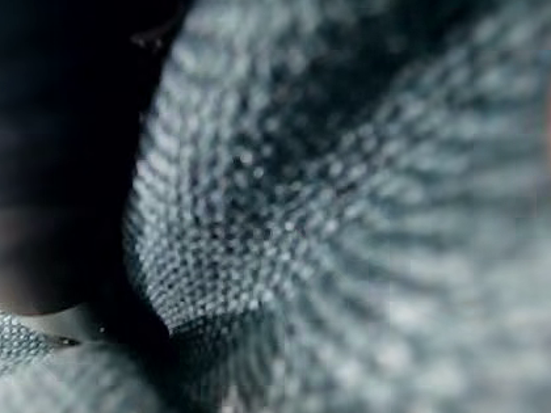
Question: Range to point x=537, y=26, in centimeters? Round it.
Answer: 5 centimeters

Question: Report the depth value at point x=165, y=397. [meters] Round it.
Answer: 0.06 meters

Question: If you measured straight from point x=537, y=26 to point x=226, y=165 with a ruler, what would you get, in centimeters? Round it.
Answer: 4 centimeters

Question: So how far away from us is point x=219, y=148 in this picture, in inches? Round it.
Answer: 2 inches

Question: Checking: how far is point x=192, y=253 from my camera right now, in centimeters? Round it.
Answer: 6 centimeters

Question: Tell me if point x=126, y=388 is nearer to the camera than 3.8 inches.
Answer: yes

